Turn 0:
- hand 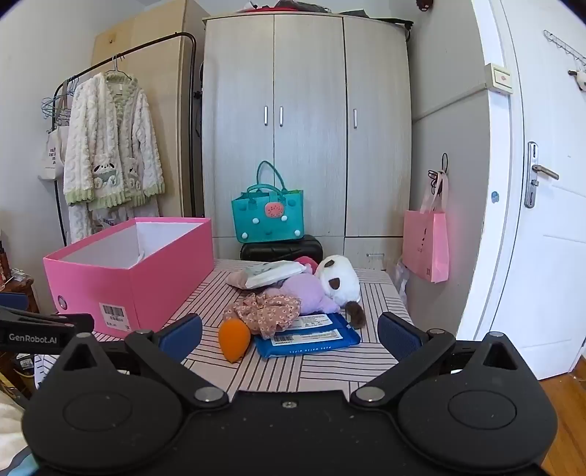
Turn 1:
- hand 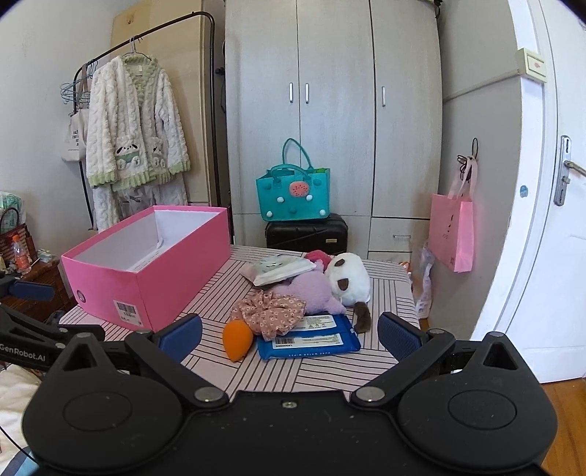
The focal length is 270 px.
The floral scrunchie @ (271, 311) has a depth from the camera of 13.5 in.
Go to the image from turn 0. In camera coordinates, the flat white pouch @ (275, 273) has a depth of 16.2 in.
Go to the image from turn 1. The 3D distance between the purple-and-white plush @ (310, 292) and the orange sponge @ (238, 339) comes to 5.1 in.
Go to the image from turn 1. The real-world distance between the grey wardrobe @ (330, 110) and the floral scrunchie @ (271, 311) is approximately 42.2 in.
